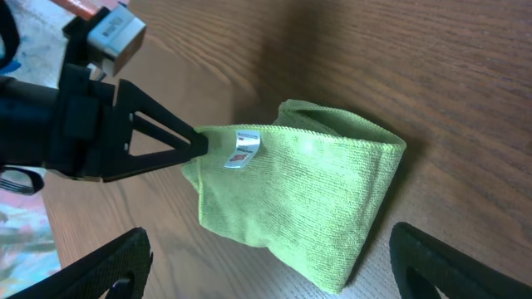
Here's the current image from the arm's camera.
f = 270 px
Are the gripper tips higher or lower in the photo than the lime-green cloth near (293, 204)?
lower
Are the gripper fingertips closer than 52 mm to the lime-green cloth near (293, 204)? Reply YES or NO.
NO
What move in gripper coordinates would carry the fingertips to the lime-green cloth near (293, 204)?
22 mm to the right, 56 mm down and 101 mm forward
